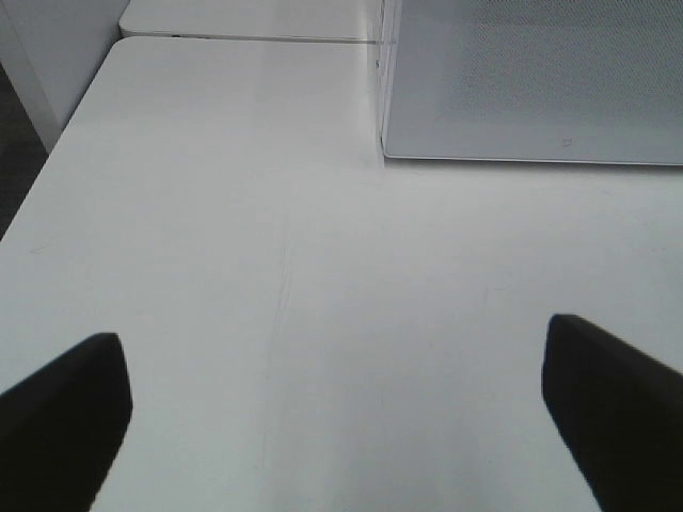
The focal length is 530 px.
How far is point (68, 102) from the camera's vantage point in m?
0.61

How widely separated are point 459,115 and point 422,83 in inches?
2.16

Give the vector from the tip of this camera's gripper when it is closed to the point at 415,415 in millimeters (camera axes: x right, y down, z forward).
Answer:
(55, 100, 259)

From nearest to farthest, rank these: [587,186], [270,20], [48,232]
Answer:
[48,232] < [587,186] < [270,20]

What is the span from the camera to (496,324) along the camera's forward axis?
1.413 feet

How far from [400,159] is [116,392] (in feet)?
1.56

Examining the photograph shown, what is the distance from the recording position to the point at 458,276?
1.516ft

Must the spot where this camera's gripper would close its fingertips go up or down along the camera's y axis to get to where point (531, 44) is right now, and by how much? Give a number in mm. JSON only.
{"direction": "up", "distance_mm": 189}

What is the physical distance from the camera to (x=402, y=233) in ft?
1.62

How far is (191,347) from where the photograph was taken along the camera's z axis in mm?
414

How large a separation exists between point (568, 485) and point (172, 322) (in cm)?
31.1

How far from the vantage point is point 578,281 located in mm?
460

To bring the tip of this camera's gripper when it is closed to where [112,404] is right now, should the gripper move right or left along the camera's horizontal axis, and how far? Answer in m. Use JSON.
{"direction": "left", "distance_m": 0.048}

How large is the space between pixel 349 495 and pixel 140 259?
26.6cm

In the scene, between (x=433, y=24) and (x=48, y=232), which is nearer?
(x=433, y=24)

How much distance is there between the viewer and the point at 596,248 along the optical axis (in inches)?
19.08

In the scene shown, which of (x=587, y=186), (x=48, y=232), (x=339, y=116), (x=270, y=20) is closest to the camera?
(x=48, y=232)

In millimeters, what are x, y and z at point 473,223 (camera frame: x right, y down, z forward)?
(128, -9, 503)

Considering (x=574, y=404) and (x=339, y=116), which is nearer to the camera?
(x=574, y=404)

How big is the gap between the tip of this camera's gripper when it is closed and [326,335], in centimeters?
30.6

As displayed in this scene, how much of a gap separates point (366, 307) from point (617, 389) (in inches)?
13.71

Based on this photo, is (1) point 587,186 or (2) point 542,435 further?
(1) point 587,186

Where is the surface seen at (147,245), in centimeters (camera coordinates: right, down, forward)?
(-17.4, 1.2, 48.1)

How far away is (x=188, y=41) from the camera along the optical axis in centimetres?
72.1

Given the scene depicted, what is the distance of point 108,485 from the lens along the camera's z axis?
34.7 centimetres

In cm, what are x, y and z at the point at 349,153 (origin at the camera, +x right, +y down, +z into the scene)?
(1.1, -8.6, 57.0)

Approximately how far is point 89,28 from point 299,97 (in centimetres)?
27.2
